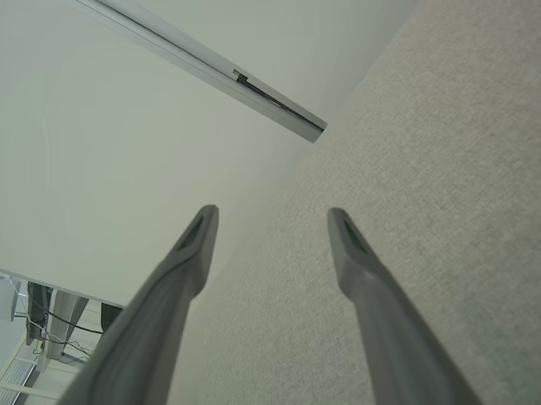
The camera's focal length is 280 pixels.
Input: Give me the depth of the point at (87, 225). Give it in inches.
Output: 34.3in
Input: Estimate the distance that separates the point at (263, 112) and the point at (226, 26). Give it in inches.
Output: 7.6in
Input: Quick one: depth of the point at (204, 99) in inches?
Output: 25.2in
